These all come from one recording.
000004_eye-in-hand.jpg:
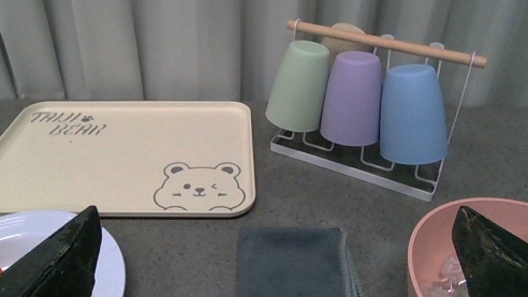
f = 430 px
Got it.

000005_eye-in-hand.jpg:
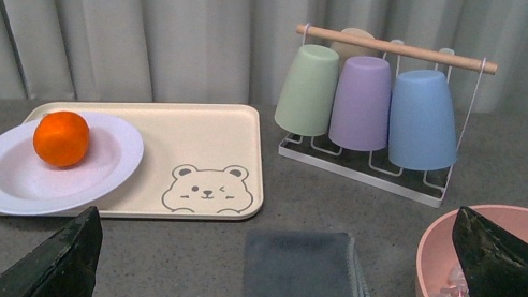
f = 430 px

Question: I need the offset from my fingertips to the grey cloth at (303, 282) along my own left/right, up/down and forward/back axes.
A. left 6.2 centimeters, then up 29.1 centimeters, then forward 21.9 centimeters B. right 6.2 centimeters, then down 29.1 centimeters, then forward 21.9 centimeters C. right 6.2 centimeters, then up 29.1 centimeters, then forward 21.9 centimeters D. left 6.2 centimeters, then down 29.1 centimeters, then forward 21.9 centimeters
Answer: B.

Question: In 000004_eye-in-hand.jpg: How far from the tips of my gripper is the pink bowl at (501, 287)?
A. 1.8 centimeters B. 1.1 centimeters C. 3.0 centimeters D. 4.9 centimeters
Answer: D.

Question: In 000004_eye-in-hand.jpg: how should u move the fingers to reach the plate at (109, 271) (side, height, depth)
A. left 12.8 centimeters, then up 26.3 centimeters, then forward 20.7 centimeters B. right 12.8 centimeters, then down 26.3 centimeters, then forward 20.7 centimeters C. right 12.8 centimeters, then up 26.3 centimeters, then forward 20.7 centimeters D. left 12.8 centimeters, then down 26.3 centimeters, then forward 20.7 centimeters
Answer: D.

